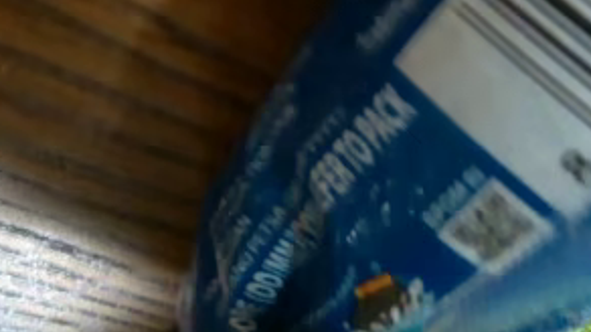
Which is the more distant of the point at [160, 239] and the point at [328, 318]?
[A] the point at [328, 318] [B] the point at [160, 239]
Answer: [B] the point at [160, 239]
Out of the point at [175, 250] and the point at [343, 35], which one is the farther away?
[A] the point at [343, 35] [B] the point at [175, 250]
Answer: [B] the point at [175, 250]
Work out how far the point at [343, 45] is from the point at [328, 318]. A rough figure will do.
Answer: 3 centimetres.
How far does the camera sit from the point at [63, 241]?
[A] 9 centimetres [B] 17 centimetres [C] 5 centimetres
Answer: [A] 9 centimetres
3 centimetres: is the point at [343, 45] farther than that from the camera?
[A] Yes [B] No
Answer: [A] Yes
Checking: how far is the point at [328, 128] from my camera right now?
[A] 2 centimetres [B] 7 centimetres [C] 12 centimetres [D] 4 centimetres
Answer: [B] 7 centimetres
How long would a straight line from the point at [328, 128] to the point at [63, 241] be?
[A] 5 centimetres [B] 8 centimetres [C] 16 centimetres [D] 30 centimetres
Answer: [A] 5 centimetres
